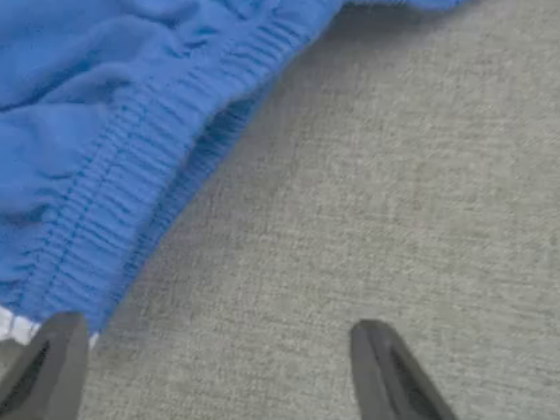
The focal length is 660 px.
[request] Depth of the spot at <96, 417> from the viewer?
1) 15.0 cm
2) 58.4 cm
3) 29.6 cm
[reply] 1
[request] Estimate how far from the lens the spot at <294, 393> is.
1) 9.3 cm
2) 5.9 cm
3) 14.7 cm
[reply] 3
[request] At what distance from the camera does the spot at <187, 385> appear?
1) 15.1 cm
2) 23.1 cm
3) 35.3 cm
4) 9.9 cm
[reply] 1
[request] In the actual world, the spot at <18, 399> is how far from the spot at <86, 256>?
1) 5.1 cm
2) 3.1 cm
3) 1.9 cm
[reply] 1
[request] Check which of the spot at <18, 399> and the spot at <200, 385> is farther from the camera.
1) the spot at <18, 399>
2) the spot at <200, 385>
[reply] 2
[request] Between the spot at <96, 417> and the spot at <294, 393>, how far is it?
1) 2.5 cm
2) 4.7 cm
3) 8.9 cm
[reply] 2
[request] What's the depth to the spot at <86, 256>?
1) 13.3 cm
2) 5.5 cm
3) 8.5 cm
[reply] 1
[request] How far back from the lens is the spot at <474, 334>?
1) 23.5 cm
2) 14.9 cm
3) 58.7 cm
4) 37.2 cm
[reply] 2
